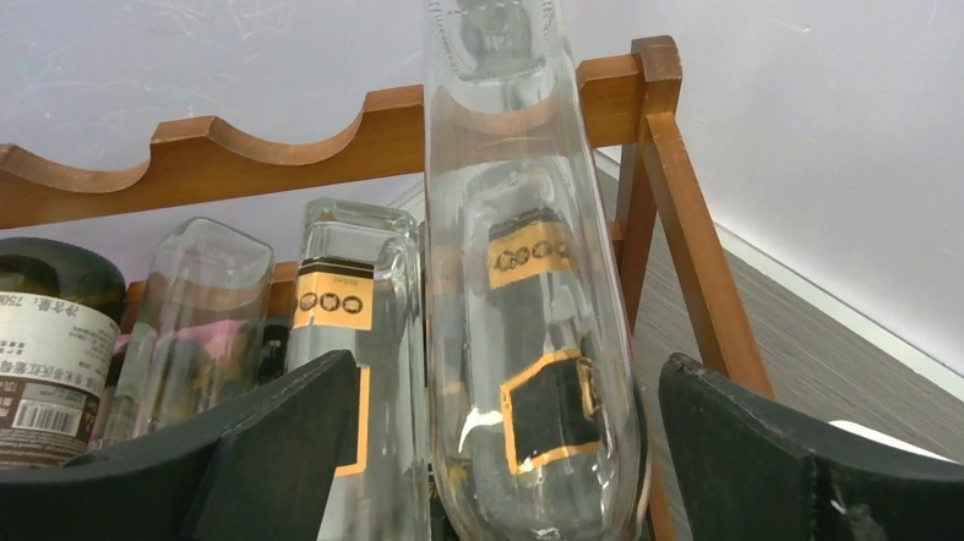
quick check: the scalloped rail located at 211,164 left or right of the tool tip left
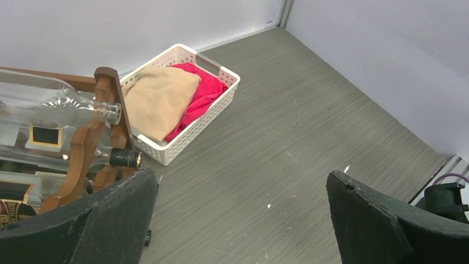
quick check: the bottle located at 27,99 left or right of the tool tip left
